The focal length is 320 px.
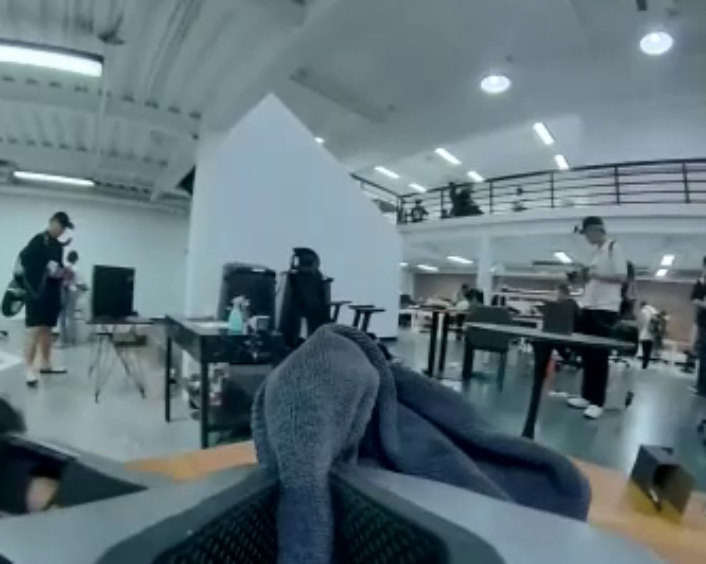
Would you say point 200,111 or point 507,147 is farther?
point 507,147

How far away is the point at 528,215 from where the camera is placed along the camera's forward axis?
218.08 inches

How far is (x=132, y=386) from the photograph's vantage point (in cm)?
279.0

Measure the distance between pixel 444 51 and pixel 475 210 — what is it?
310.1cm

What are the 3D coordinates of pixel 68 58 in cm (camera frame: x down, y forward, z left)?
(-151.5, 137.1, 175.6)

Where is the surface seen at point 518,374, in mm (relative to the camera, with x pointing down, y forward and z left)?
(1064, 3580, -2000)

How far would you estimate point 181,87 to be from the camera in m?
2.458

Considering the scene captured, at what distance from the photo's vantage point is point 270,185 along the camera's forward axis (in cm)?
356.7

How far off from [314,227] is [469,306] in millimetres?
2163

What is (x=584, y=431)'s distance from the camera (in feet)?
6.541

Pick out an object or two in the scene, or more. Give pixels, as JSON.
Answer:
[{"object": "cloth", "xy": [314, 414]}]

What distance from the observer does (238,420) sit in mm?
1668

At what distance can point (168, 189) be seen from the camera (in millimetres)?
4399

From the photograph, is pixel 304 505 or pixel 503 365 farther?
pixel 503 365

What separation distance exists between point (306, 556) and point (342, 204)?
470.2cm

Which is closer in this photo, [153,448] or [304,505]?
[304,505]

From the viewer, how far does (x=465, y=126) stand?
607.2 centimetres

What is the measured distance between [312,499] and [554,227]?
6381 mm
